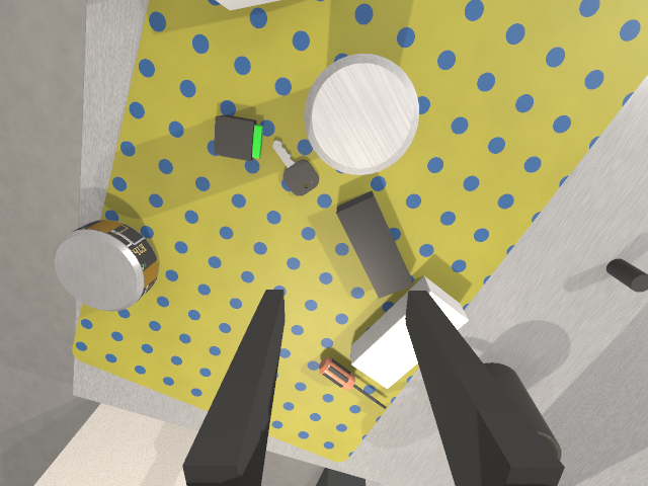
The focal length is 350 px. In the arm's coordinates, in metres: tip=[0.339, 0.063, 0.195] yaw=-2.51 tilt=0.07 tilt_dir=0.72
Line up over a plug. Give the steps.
Plug: at (237, 138)
Going straight down, the gripper lands at: (348, 195)
Offset right in the picture ≈ -0.093 m
Offset up in the picture ≈ 0.048 m
Picture right, in the arm's axes = (cos(yaw), sin(yaw)) = (cos(-2.51), sin(-2.51)) = (-0.807, -0.590)
Picture up, in the arm's axes = (-sin(yaw), cos(yaw)) = (0.590, -0.807)
Move = offset right × picture right + offset up × picture up = -0.093 × (-0.807, -0.590) + 0.048 × (0.590, -0.807) = (0.103, 0.016) m
Goal = tip + move = (0.339, 0.063) + (0.103, 0.016) = (0.442, 0.079) m
Length of the move = √(0.103² + 0.016²) = 0.104 m
Lined up already (within 0.02 m)? 0.104 ≥ 0.02, so no
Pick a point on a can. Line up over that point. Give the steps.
Can: at (361, 113)
Going straight down, the gripper lands at: (348, 195)
Offset right in the picture ≈ 0.004 m
Offset up in the picture ≈ 0.074 m
Picture right, in the arm's axes = (cos(yaw), sin(yaw)) = (cos(-2.51), sin(-2.51)) = (-0.807, -0.590)
Picture up, in the arm's axes = (-sin(yaw), cos(yaw)) = (0.590, -0.807)
Move = offset right × picture right + offset up × picture up = 0.004 × (-0.807, -0.590) + 0.074 × (0.590, -0.807) = (0.040, -0.062) m
Goal = tip + move = (0.339, 0.063) + (0.040, -0.062) = (0.379, 0.001) m
Length of the move = √(0.040² + (-0.062)²) = 0.074 m
Lined up already (within 0.02 m)? 0.074 ≥ 0.02, so no
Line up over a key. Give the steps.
Key: at (297, 172)
Going straight down, the gripper lands at: (348, 195)
Offset right in the picture ≈ -0.045 m
Offset up in the picture ≈ 0.019 m
Picture right, in the arm's axes = (cos(yaw), sin(yaw)) = (cos(-2.51), sin(-2.51)) = (-0.807, -0.590)
Picture up, in the arm's axes = (-sin(yaw), cos(yaw)) = (0.590, -0.807)
Move = offset right × picture right + offset up × picture up = -0.045 × (-0.807, -0.590) + 0.019 × (0.590, -0.807) = (0.048, 0.011) m
Goal = tip + move = (0.339, 0.063) + (0.048, 0.011) = (0.387, 0.074) m
Length of the move = √(0.048² + 0.011²) = 0.049 m
Lined up already (within 0.02 m)? 0.049 ≥ 0.02, so no
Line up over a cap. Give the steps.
Cap: at (628, 274)
Going straight down, the gripper lands at: (348, 195)
Offset right in the picture ≈ 0.239 m
Offset up in the picture ≈ -0.057 m
Picture right, in the arm's axes = (cos(yaw), sin(yaw)) = (cos(-2.51), sin(-2.51)) = (-0.807, -0.590)
Picture up, in the arm's axes = (-sin(yaw), cos(yaw)) = (0.590, -0.807)
Move = offset right × picture right + offset up × picture up = 0.239 × (-0.807, -0.590) + (-0.057) × (0.590, -0.807) = (-0.227, -0.095) m
Goal = tip + move = (0.339, 0.063) + (-0.227, -0.095) = (0.112, -0.032) m
Length of the move = √((-0.227)² + (-0.095)²) = 0.246 m
Lined up already (within 0.02 m)? 0.246 ≥ 0.02, so no
